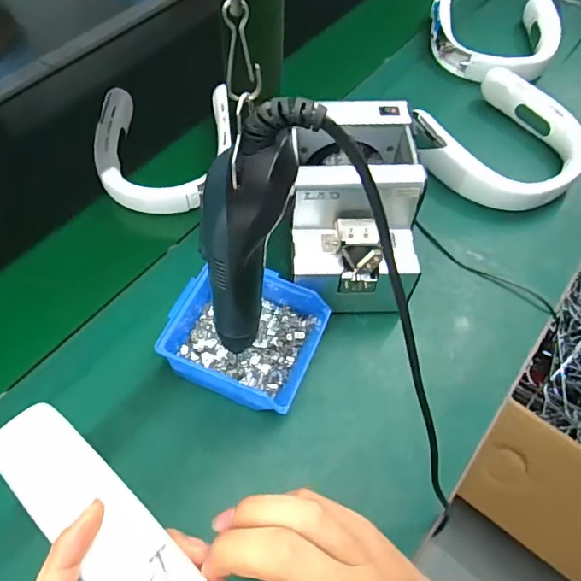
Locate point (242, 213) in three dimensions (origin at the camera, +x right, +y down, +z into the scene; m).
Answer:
(-0.022, -0.036, 0.226)

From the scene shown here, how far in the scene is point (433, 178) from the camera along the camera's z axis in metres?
0.66

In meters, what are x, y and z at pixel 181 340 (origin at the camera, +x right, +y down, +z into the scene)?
(-0.113, 0.052, 0.508)

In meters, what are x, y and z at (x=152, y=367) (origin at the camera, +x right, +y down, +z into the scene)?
(-0.145, 0.081, 0.514)

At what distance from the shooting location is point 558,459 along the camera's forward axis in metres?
1.04

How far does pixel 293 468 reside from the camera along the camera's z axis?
1.523ft

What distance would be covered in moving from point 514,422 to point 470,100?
667 millimetres

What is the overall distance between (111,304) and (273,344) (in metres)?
0.20

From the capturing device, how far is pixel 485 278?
59.4 centimetres

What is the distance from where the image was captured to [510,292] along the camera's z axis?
1.911 feet

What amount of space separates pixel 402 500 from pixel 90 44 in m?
0.86

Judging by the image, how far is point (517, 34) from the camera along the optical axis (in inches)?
35.01

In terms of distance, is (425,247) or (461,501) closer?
(425,247)

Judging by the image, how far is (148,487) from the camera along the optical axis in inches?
17.78

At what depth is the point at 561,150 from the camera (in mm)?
694

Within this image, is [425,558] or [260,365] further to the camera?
[425,558]

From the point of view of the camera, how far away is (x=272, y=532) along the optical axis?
0.24m

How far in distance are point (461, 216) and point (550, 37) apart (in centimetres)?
39.6

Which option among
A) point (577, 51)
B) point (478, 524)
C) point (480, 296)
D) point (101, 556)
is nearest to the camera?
point (101, 556)

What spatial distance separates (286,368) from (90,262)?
271mm

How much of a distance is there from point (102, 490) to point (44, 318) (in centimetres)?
33.8

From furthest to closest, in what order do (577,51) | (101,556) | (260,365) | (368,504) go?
(577,51)
(260,365)
(368,504)
(101,556)

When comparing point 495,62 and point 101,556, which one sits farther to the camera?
point 495,62
